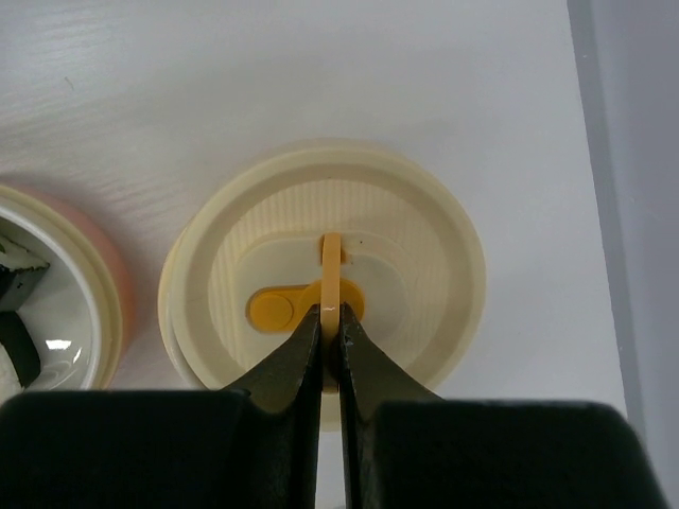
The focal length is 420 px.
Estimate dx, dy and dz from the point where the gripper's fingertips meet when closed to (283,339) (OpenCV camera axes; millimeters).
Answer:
(-17, 11, 8)

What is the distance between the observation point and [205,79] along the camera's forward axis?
202mm

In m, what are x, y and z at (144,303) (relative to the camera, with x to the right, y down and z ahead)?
(-0.098, 0.023, 0.208)

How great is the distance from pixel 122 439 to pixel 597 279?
1.079 ft

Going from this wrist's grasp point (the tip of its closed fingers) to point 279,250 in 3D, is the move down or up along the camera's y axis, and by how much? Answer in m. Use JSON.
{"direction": "up", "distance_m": 0.023}

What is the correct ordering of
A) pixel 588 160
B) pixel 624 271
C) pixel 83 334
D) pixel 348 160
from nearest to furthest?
1. pixel 348 160
2. pixel 83 334
3. pixel 588 160
4. pixel 624 271

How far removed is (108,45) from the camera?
18.9 centimetres

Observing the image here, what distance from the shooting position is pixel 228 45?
20.3 cm

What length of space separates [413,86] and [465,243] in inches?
5.09

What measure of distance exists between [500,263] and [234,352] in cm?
18.2

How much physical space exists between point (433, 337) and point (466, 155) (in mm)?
135

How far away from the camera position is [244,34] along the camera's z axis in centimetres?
20.5

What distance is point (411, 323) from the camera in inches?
6.16

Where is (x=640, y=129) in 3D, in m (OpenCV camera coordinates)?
(0.192, -0.082, 0.261)

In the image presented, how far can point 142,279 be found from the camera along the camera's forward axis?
207 mm

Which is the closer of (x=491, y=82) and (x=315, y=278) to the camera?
(x=315, y=278)

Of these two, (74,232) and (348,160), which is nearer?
(348,160)

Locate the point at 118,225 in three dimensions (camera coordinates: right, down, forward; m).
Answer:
(-0.107, -0.016, 0.200)

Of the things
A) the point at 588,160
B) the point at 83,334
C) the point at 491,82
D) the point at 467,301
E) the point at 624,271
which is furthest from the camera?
the point at 624,271

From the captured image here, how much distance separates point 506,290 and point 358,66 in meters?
0.17

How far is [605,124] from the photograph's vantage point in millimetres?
274

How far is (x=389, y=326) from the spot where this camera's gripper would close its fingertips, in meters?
0.02

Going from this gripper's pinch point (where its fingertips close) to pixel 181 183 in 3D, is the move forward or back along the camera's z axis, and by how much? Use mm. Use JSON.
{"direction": "forward", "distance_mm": 57}

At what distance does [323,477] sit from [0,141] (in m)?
0.24

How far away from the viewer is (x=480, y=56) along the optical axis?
24.3 cm

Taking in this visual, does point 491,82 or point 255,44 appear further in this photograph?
point 491,82

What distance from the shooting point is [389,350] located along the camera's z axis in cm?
16.1
